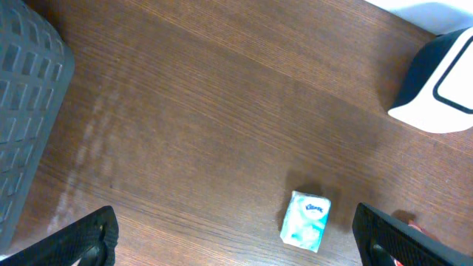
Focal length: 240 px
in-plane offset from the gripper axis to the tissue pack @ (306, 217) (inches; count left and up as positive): [-3.7, -7.0]
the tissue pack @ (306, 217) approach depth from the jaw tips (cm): 17.5
